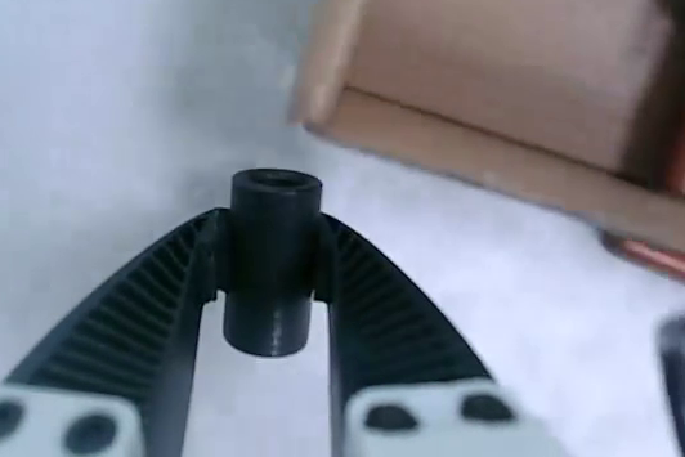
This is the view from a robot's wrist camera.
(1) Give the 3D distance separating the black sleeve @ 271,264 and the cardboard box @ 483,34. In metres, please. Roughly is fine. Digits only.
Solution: 0.07
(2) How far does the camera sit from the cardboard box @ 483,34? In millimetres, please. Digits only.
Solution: 124
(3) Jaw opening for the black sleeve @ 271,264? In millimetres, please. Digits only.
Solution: 19
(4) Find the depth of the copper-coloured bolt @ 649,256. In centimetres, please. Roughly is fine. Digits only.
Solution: 12
